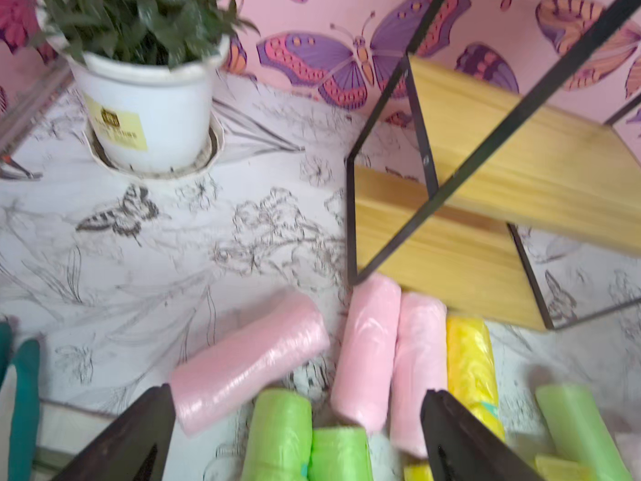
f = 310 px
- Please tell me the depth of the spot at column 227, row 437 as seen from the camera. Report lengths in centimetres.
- 25.7 cm
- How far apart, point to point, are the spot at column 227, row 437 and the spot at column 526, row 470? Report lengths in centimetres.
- 24.9 cm
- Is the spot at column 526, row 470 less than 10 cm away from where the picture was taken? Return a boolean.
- True
